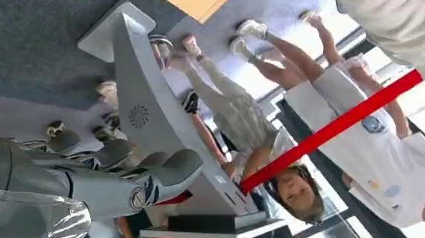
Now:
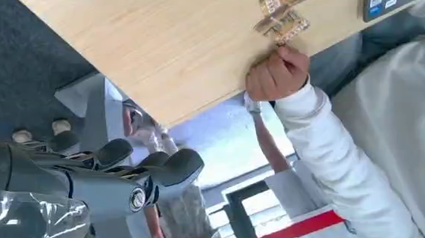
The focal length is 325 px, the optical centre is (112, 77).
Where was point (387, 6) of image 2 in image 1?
out of view
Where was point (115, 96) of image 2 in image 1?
[138, 29]
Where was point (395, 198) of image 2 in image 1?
out of view
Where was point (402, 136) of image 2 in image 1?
out of view
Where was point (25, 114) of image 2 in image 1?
[56, 74]
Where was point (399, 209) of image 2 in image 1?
out of view
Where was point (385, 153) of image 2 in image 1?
out of view
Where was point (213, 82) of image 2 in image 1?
out of view
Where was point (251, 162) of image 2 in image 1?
hidden
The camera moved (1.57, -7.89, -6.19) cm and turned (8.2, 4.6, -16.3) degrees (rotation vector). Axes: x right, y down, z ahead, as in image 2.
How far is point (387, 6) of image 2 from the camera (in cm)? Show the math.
Same point in image 1: out of view, so can't triangulate
Estimated depth ≈ 48.9 cm
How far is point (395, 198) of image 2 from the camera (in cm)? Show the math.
Same point in image 1: out of view, so can't triangulate
Estimated depth ≈ 67.3 cm
